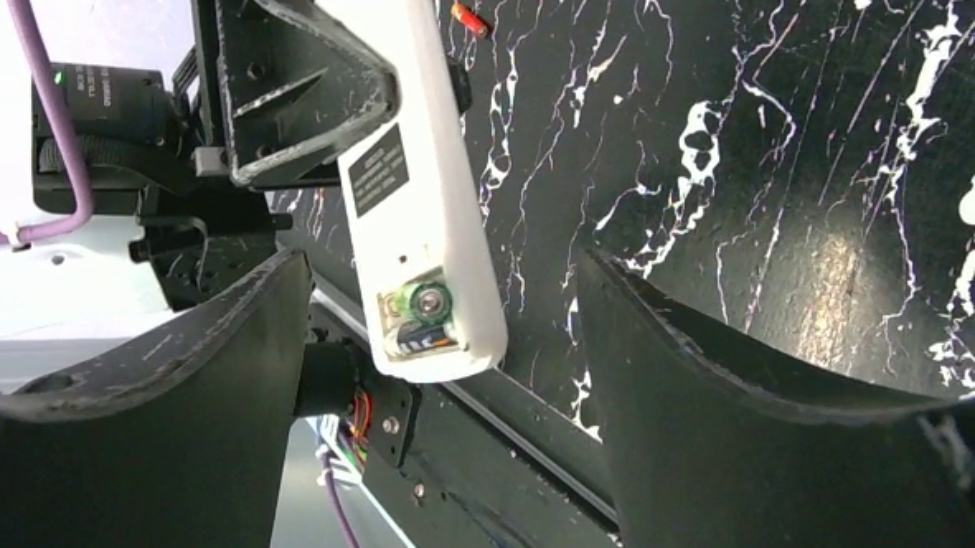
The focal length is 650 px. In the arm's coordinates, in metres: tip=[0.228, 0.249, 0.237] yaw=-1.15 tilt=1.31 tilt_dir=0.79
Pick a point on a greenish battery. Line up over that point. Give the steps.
Greenish battery: at (421, 307)
Where the gripper would land: (859, 299)
Gap right in the image ≈ -0.023 m
Gap up in the image ≈ -0.007 m
Image right, in the arm's axes = (cos(yaw), sin(yaw)) = (cos(-1.15), sin(-1.15)) = (0.408, -0.913)
Image up, in the arm's axes = (-sin(yaw), cos(yaw)) = (0.913, 0.408)
Move = gap right × image right + gap up × image up = -0.023 × (0.408, -0.913) + (-0.007) × (0.913, 0.408) = (-0.016, 0.018) m
New position = tip + move = (0.228, 0.249) + (-0.016, 0.018) = (0.212, 0.267) m
Distance to move = √((-0.016)² + 0.018²) = 0.024 m
Lined up to begin with (within 0.02 m)? 0.024 ≥ 0.02, so no
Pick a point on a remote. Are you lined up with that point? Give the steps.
Remote: at (414, 144)
Where the gripper would land: (859, 299)
Gap right in the image ≈ -0.016 m
Gap up in the image ≈ 0.035 m
Image right, in the arm's axes = (cos(yaw), sin(yaw)) = (cos(-1.15), sin(-1.15)) = (0.408, -0.913)
Image up, in the arm's axes = (-sin(yaw), cos(yaw)) = (0.913, 0.408)
Move = gap right × image right + gap up × image up = -0.016 × (0.408, -0.913) + 0.035 × (0.913, 0.408) = (0.025, 0.029) m
New position = tip + move = (0.228, 0.249) + (0.025, 0.029) = (0.253, 0.278) m
Distance to move = √(0.025² + 0.029²) = 0.038 m
Lined up (within 0.02 m)? 0.038 ≥ 0.02, so no
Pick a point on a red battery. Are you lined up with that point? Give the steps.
Red battery: at (472, 20)
Where the gripper would land: (859, 299)
Gap right in the image ≈ -0.231 m
Gap up in the image ≈ 0.226 m
Image right, in the arm's axes = (cos(yaw), sin(yaw)) = (cos(-1.15), sin(-1.15)) = (0.408, -0.913)
Image up, in the arm's axes = (-sin(yaw), cos(yaw)) = (0.913, 0.408)
Move = gap right × image right + gap up × image up = -0.231 × (0.408, -0.913) + 0.226 × (0.913, 0.408) = (0.112, 0.303) m
New position = tip + move = (0.228, 0.249) + (0.112, 0.303) = (0.340, 0.552) m
Distance to move = √(0.112² + 0.303²) = 0.323 m
Lined up (within 0.02 m)? 0.323 ≥ 0.02, so no
